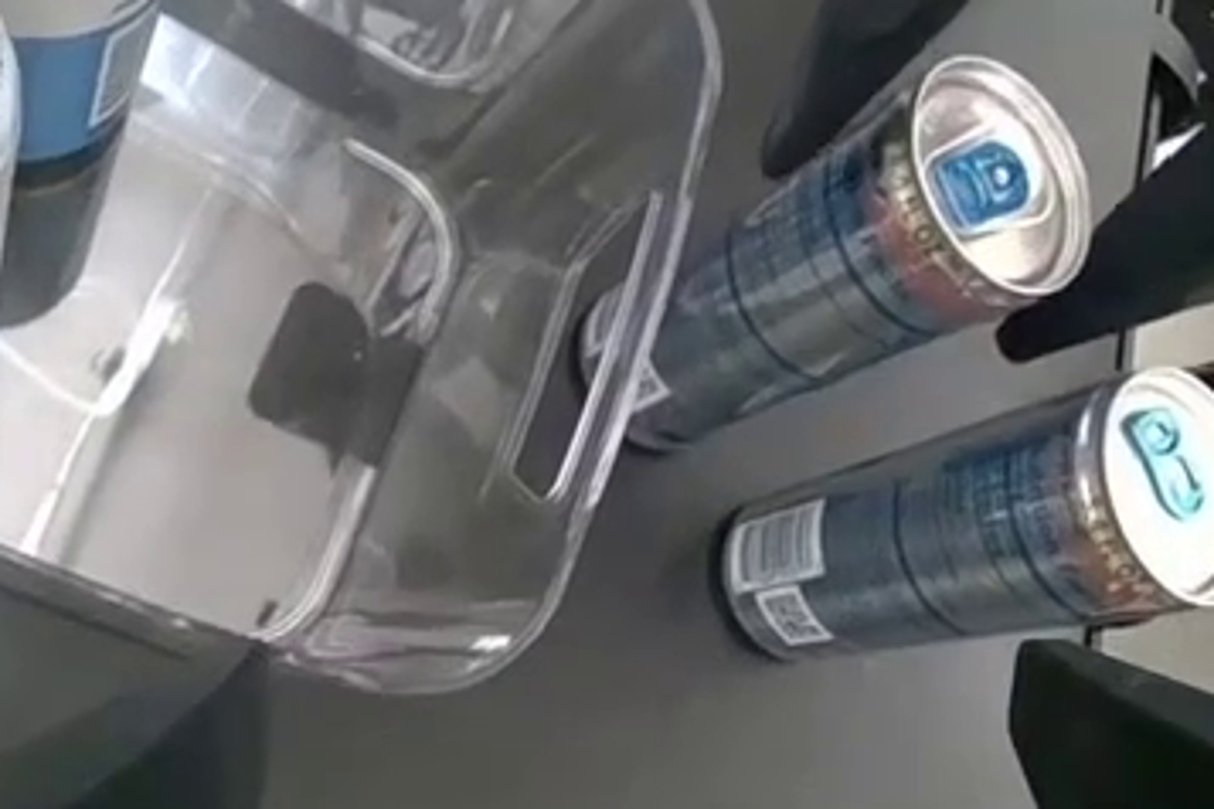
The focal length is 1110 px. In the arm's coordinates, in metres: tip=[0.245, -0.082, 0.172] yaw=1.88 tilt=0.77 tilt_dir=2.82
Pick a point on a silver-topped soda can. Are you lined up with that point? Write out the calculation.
Silver-topped soda can: at (1069, 518)
Where the gripper would land if it went straight down: (221, 742)
Offset right in the picture ≈ 0.139 m
Offset up in the picture ≈ 0.044 m
Picture right, in the arm's axes = (cos(yaw), sin(yaw)) = (cos(1.88), sin(1.88)) = (-0.304, 0.953)
Picture up, in the arm's axes = (-sin(yaw), cos(yaw)) = (-0.953, -0.304)
Move = offset right × picture right + offset up × picture up = 0.139 × (-0.304, 0.953) + 0.044 × (-0.953, -0.304) = (-0.084, 0.119) m
Goal = tip + move = (0.245, -0.082) + (-0.084, 0.119) = (0.161, 0.037) m
Distance to move = √((-0.084)² + 0.119²) = 0.146 m
Lined up (within 0.02 m)? 0.146 ≥ 0.02, so no
